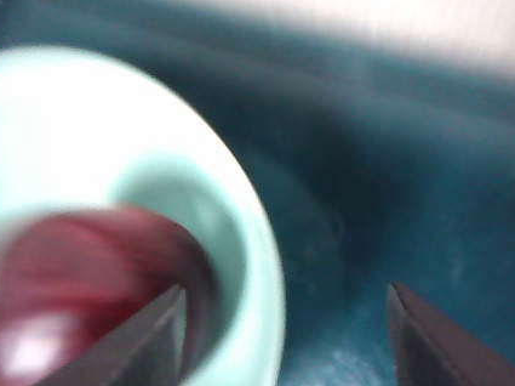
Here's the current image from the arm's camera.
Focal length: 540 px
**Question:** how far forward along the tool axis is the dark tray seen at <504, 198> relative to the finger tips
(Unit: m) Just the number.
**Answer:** 0.049

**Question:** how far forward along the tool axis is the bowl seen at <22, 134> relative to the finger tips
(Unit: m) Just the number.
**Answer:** 0.064

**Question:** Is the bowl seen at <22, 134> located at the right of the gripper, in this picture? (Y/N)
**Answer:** N

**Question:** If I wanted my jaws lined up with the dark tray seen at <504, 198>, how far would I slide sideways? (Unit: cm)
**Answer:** right by 6.7

